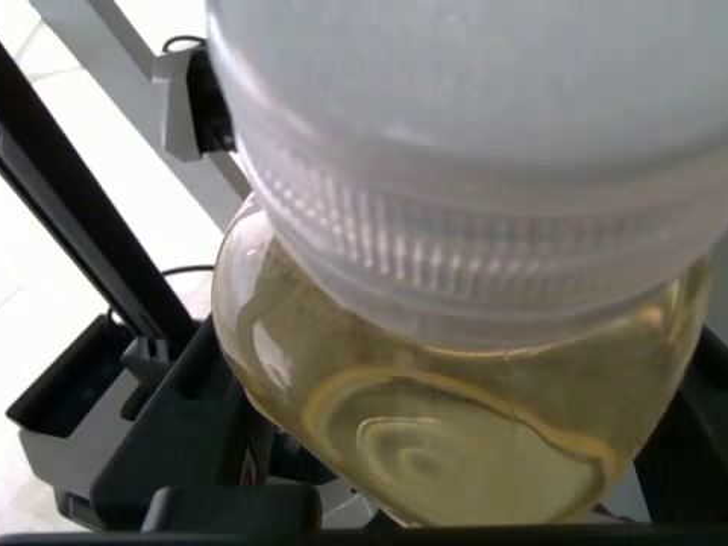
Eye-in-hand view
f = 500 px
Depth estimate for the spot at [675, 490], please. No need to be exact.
The camera is 8 cm from the spot at [675, 490].

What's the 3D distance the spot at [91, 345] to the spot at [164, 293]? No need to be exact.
Roughly 18 cm in a straight line.

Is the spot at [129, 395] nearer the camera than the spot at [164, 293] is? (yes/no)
no

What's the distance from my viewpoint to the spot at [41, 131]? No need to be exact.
That's 27 cm.

